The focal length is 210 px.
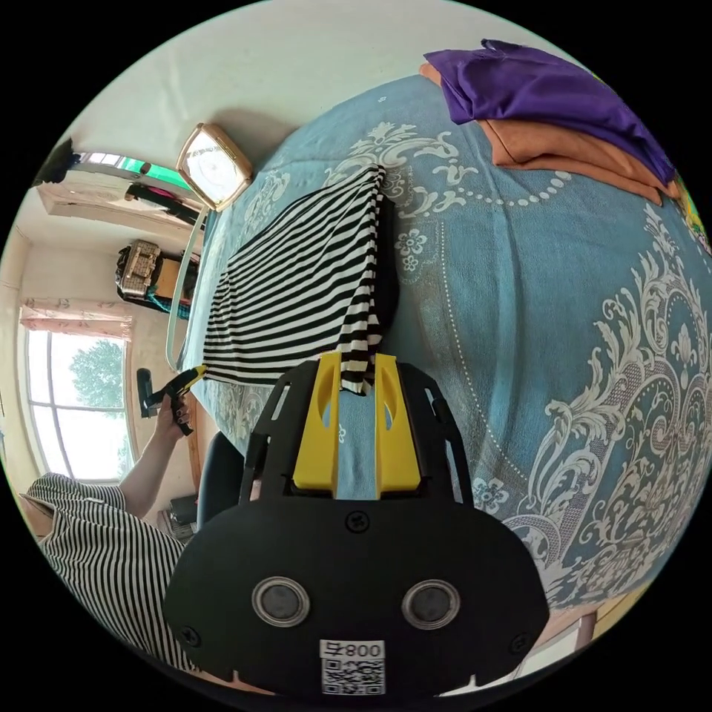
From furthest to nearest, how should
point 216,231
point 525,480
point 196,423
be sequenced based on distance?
1. point 196,423
2. point 216,231
3. point 525,480

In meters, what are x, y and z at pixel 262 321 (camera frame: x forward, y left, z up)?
(0.407, 0.202, 0.083)

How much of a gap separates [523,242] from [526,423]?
186mm

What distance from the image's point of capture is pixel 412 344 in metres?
0.227

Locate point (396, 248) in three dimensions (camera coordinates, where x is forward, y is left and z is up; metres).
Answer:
(0.247, -0.050, 0.148)

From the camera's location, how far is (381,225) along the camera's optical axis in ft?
0.821

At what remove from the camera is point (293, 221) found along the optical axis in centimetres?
36.6

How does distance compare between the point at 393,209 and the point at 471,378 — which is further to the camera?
the point at 393,209

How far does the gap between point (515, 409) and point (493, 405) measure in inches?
0.90

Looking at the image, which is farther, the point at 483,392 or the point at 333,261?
the point at 333,261

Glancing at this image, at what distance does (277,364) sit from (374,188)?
333 millimetres

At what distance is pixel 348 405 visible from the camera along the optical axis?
0.272m

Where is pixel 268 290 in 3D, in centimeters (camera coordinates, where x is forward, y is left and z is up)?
(40.5, 19.3, 15.0)

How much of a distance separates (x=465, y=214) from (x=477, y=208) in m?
0.018

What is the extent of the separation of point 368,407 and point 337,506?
0.677ft

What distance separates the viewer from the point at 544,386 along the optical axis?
145mm

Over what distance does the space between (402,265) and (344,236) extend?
9.9 cm

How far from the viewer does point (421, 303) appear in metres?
0.223

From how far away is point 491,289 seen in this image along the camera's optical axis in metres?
0.180

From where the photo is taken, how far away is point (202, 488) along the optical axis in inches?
16.80

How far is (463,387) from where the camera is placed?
191 mm

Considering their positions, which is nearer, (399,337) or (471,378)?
(471,378)

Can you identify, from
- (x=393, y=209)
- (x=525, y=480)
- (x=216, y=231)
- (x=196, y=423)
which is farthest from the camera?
(x=196, y=423)
